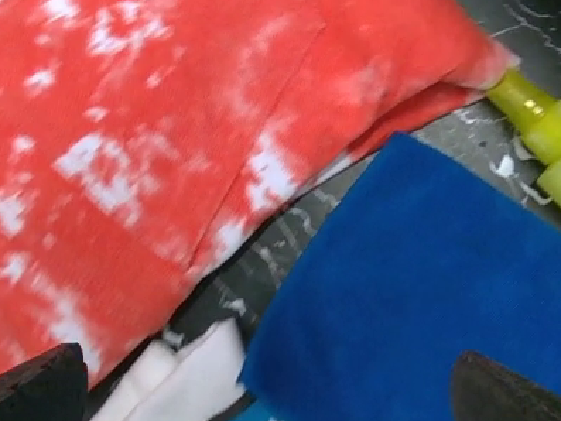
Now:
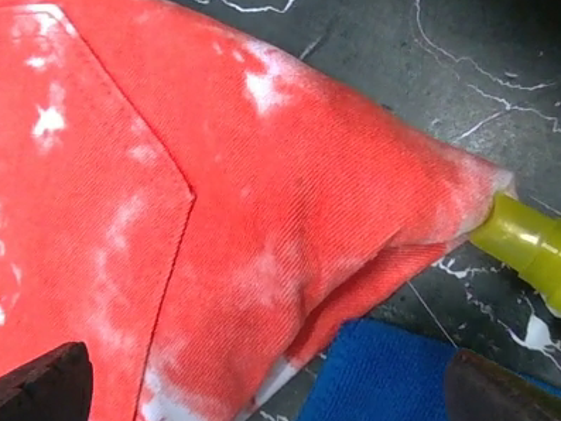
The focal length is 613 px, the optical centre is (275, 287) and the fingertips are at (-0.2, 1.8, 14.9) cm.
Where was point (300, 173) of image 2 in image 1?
[403, 22]
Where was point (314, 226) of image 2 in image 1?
[404, 56]
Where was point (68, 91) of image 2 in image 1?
out of view
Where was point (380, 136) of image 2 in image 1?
[455, 13]
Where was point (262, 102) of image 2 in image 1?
out of view
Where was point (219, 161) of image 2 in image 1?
[349, 6]
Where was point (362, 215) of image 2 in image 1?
[435, 55]
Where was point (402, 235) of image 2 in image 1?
[453, 73]
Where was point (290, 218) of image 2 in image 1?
[390, 48]
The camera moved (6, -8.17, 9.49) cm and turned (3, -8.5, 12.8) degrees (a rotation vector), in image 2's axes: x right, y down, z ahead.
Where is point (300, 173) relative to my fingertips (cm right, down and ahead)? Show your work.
In image 1: (403, 22)
Lens distortion: small
Without the rotation = (403, 22) rotated by (-3, 8.5, -12.8) degrees = (436, 19)
Disparity in y = 19 - 173 = -154 px
Pixels from centre = 19 - 287 = -268 px
Depth = (focal length × move down - pixels from centre × move ahead) / disparity = (613 × (-8.17) - (-268) × 9.49) / (-154) = (-5008.21 - (-2543.32)) / (-154) = -2464.89 / (-154) = 16.0 cm
Right of the camera = (x - centre x) × depth / focal length = (300 - 275) × 16.0 / 613 = 0.7 cm
Down from the camera = (y - centre y) × depth / focal length = (173 - 287) × 16.0 / 613 = -3.0 cm
Offset = (right, down, depth) - fingertips = (0.7, -3.0, 16.0) - (-0.2, 1.8, 14.9) = (0.9, -4.8, 1.1) cm
Between the fingers? no
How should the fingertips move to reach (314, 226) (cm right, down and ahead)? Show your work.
In image 1: (404, 56)
Lens distortion: small
Without the rotation = (404, 56) rotated by (-3, 8.5, -12.8) degrees = (445, 51)
Disparity in y = 51 - 226 = -175 px
Pixels from centre = 51 - 287 = -236 px
Depth = (focal length × move down - pixels from centre × move ahead) / disparity = (613 × (-8.17) - (-236) × 9.49) / (-175) = (-5008.21 - (-2239.64)) / (-175) = -2768.57 / (-175) = 15.8 cm
Right of the camera = (x - centre x) × depth / focal length = (314 - 275) × 15.8 / 613 = 1.0 cm
Down from the camera = (y - centre y) × depth / focal length = (226 - 287) × 15.8 / 613 = -1.6 cm
Offset = (right, down, depth) - fingertips = (1.0, -1.6, 15.8) - (-0.2, 1.8, 14.9) = (1.2, -3.4, 0.9) cm
Between the fingers? no
